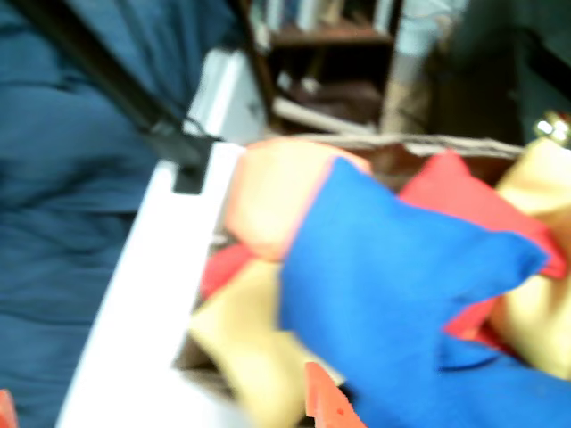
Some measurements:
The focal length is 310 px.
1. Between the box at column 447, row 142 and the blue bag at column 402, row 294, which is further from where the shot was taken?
That's the box.
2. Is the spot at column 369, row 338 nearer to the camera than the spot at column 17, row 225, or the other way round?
I'd say the spot at column 369, row 338.
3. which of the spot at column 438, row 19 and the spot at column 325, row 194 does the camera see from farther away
the spot at column 438, row 19
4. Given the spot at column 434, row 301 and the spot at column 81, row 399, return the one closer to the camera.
The spot at column 434, row 301 is closest.
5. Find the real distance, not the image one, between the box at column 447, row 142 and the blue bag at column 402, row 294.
roughly 8.6cm
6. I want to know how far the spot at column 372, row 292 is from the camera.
Depth: 11.5cm.
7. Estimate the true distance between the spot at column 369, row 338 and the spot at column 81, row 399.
I'd say 25.6cm.
